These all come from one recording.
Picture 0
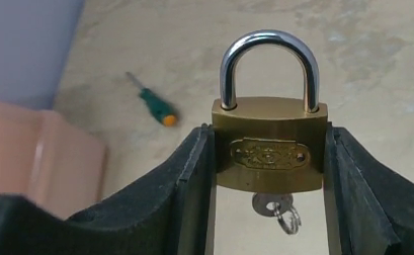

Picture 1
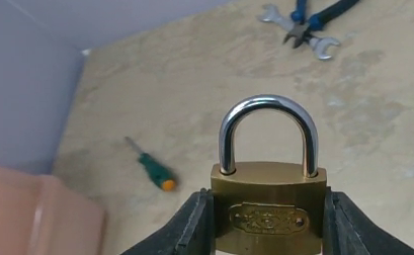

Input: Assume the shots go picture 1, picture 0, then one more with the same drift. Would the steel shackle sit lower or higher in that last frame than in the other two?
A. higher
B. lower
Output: A. higher
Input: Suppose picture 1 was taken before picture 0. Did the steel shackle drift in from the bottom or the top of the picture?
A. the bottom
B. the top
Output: A. the bottom
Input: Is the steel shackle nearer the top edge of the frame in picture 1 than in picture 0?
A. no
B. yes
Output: A. no
